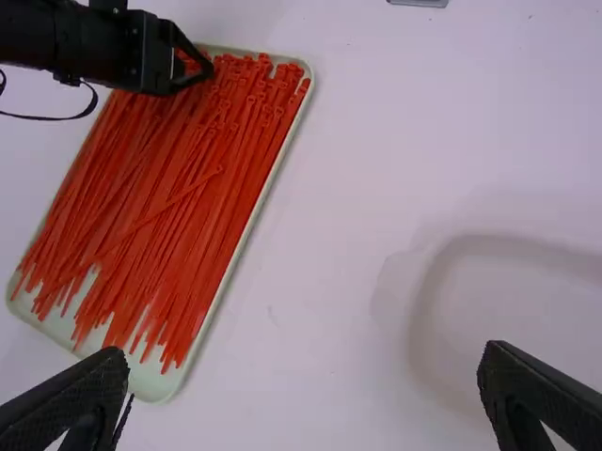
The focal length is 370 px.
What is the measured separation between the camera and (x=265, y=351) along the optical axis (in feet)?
1.073

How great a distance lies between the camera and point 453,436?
0.269 meters

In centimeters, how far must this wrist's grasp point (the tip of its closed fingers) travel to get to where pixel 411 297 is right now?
22.9

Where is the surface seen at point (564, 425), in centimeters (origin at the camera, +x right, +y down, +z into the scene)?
(4.7, 3.5, 6.6)

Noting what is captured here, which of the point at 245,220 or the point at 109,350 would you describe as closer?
the point at 109,350

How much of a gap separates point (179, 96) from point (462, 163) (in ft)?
1.049

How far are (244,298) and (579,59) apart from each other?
0.367m

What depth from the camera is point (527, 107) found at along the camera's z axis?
1.052 ft

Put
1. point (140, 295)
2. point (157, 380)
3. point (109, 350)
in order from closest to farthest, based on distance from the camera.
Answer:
point (109, 350)
point (157, 380)
point (140, 295)

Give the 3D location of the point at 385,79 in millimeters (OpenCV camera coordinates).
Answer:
(83, -151, 369)

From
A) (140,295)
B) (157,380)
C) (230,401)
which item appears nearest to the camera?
(230,401)

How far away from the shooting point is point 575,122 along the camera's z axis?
30.5cm

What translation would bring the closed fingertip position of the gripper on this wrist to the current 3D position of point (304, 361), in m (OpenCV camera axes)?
(0.001, 0.078, 0.220)

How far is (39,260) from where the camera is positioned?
0.428 meters

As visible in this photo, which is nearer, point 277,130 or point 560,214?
point 560,214

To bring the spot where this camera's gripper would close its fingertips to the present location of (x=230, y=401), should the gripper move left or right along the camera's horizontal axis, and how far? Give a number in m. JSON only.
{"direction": "left", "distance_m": 0.064}

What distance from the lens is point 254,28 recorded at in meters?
0.441

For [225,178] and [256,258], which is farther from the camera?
[225,178]

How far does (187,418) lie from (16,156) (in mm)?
430

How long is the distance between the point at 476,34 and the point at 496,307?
26.1 cm

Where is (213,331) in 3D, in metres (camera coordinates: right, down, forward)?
(-0.083, 0.095, 0.347)

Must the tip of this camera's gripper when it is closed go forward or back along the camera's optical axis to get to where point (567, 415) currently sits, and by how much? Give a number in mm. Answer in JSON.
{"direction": "back", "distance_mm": 30}

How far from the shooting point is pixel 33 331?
0.409 meters

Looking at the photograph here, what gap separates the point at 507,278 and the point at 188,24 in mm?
474

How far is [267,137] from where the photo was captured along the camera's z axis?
37.6cm

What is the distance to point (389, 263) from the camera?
31.7 centimetres

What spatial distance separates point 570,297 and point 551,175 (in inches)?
3.91
